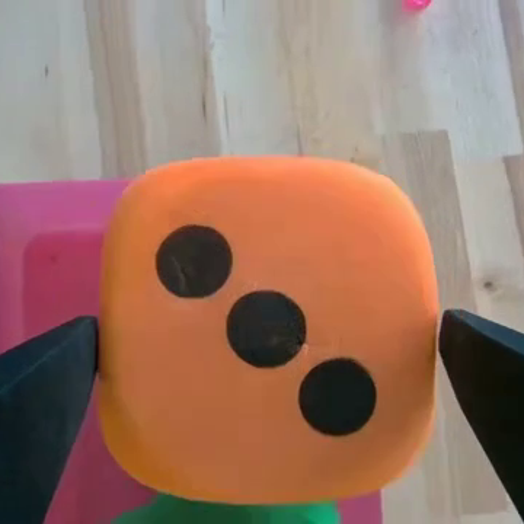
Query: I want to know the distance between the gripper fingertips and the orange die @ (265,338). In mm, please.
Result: It's 7 mm.
